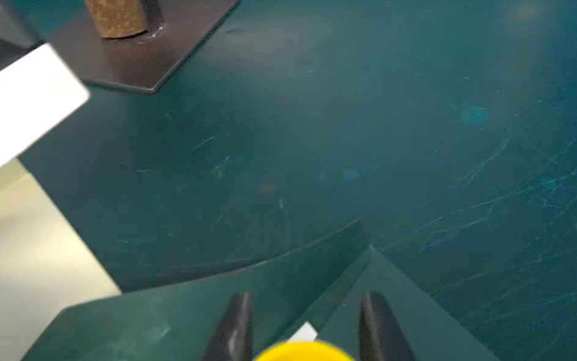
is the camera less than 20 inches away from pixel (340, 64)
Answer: yes
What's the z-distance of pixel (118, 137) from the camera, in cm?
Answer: Looks like 28.0 centimeters.
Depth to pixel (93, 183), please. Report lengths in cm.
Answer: That's 25.3 centimeters.
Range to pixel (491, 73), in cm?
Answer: Roughly 29.2 centimeters from the viewpoint.
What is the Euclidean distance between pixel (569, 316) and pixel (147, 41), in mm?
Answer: Around 342 millimeters, point to point.
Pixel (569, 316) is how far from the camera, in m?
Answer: It's about 0.182 meters away.
